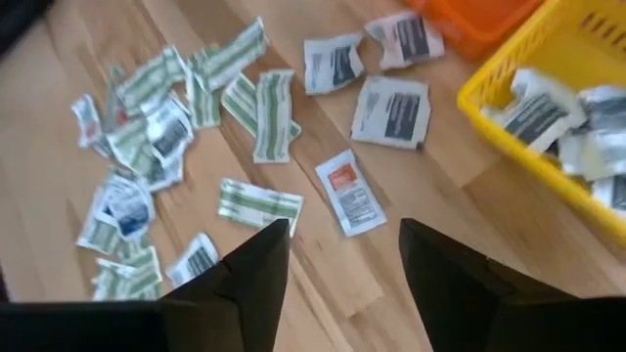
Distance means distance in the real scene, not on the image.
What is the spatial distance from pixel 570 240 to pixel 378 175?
0.130m

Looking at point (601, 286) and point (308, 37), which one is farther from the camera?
point (308, 37)

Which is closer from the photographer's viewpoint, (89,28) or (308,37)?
(308,37)

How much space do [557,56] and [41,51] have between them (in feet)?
1.803

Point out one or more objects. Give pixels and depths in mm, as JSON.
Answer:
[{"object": "yellow basket", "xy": [577, 59], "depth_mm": 206}]

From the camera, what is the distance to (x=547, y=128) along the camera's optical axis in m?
0.194

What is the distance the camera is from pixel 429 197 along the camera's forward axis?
0.757 ft

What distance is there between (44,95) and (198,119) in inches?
9.35

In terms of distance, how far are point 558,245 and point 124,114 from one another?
0.396 m

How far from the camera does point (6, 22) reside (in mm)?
398

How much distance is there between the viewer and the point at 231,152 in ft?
0.948

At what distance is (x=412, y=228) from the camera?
0.095 metres

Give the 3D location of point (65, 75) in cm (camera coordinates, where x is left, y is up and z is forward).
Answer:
(30.5, 12.0, 37.6)

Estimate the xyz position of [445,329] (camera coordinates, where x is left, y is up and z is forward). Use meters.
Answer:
(-0.031, -0.037, 0.076)

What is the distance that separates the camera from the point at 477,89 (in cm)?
18.2

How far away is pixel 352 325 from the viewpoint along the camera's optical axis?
0.236 meters

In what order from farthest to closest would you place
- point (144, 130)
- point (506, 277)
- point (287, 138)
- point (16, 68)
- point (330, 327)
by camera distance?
1. point (16, 68)
2. point (144, 130)
3. point (287, 138)
4. point (330, 327)
5. point (506, 277)

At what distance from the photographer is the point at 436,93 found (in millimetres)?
239
